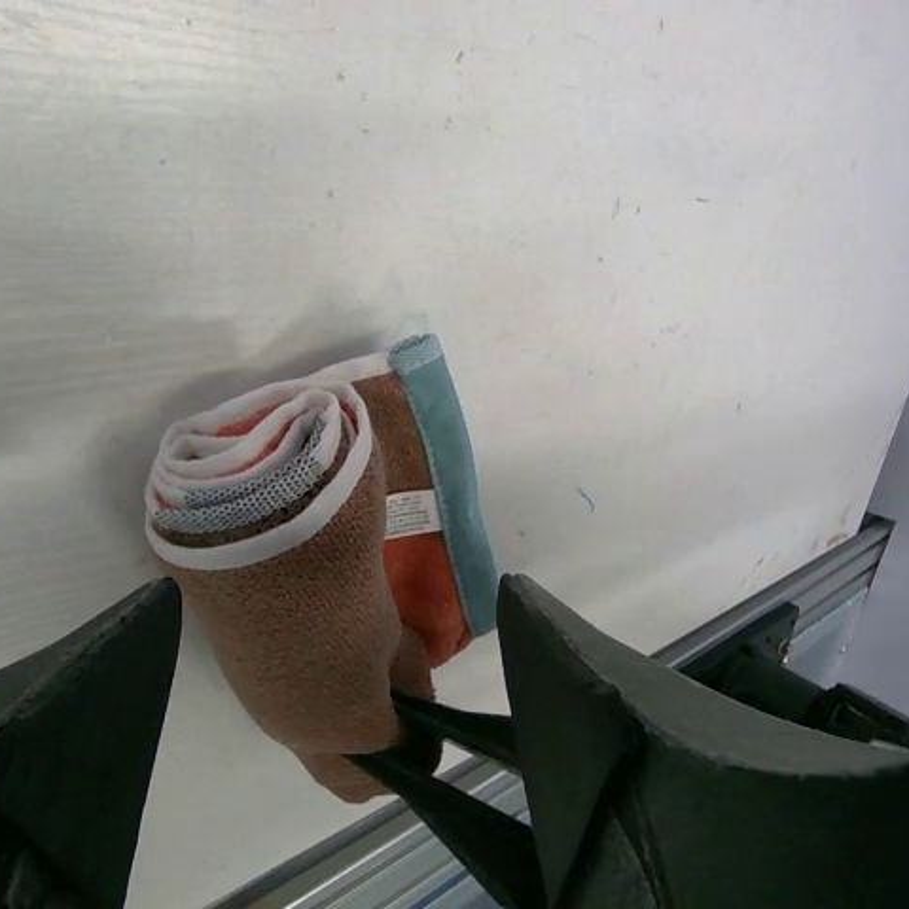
(1) What's the horizontal offset of the small white label near x=413, y=516 from the tool tip in this view, in mm?
Solution: Seen from the wrist camera, the small white label near x=413, y=516 is offset from the fingertips by 19 millimetres to the right.
(2) Moving forward 100 millimetres along where it's aimed, does the hand stay short of the small white label near x=413, y=516? Return a boolean.
Solution: false
